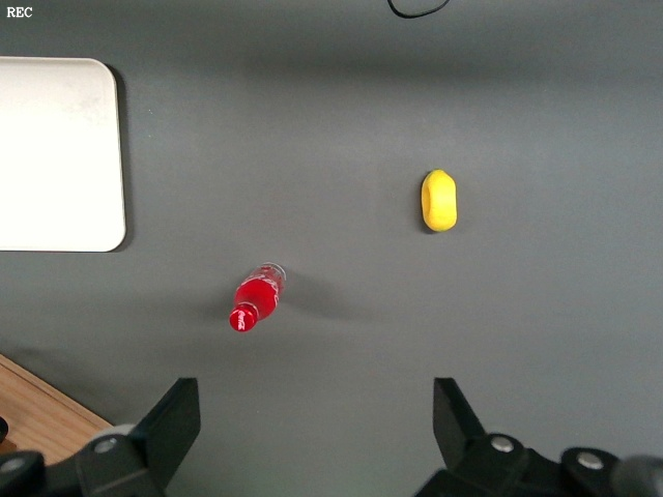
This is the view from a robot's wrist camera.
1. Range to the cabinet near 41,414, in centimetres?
57.4 cm.
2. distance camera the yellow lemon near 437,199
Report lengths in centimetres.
53.8 cm.
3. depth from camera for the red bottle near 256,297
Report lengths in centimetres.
45.8 cm.
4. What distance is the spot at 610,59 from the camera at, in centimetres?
56.4 cm.
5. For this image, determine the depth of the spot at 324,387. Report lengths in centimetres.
63.2 cm.
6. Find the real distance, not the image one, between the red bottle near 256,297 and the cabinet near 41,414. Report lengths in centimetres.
40.0 cm.
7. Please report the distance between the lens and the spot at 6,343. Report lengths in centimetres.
61.6 cm.
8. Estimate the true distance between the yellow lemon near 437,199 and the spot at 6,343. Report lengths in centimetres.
68.8 cm.
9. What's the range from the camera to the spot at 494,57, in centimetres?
56.1 cm.
